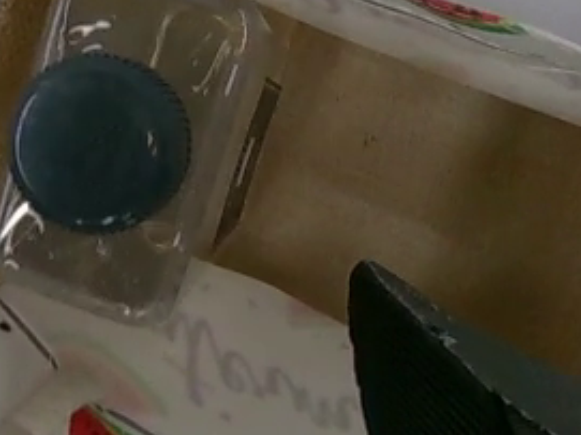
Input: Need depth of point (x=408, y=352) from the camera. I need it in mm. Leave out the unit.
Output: 119
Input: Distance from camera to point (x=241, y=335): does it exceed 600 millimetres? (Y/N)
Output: N
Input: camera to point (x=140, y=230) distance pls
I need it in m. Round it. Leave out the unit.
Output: 0.18
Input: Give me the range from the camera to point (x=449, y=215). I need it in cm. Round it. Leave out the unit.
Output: 33
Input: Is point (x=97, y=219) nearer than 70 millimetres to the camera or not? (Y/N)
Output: N
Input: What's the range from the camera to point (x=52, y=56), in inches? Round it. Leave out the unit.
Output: 7
